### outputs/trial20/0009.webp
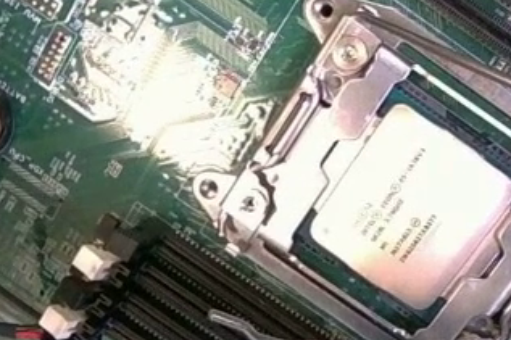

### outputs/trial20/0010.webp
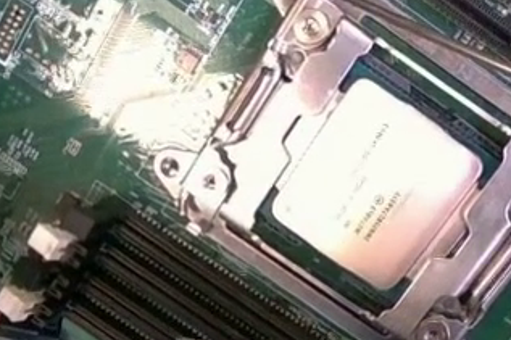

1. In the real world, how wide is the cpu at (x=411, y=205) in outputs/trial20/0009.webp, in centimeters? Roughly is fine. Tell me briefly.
4 centimeters, roughly.
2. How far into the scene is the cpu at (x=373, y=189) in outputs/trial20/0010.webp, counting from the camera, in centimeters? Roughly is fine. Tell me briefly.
Looks like 15 centimeters.
